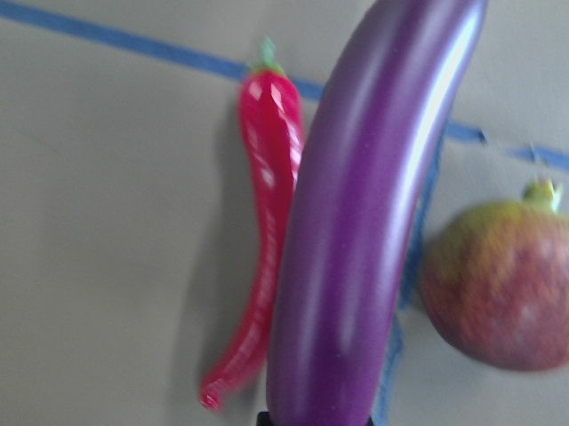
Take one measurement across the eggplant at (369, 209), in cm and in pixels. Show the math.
True size ≈ 3.3 cm
Opposite edges: (296, 189), (411, 221)
Apparent size = √((411 − 296)² + (221 − 189)²) = 119 px
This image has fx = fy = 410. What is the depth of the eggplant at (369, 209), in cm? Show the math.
Depth = focal length × true size / apparent size = 410 × 3.3 / 119 = 11.4 cm
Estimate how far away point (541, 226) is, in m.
0.165
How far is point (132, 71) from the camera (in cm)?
22.4
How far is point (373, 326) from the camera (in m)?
0.114
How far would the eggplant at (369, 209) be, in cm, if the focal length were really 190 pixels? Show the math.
Depth = focal length × true size / apparent size = 190 × 3.3 / 119 = 5.3 cm
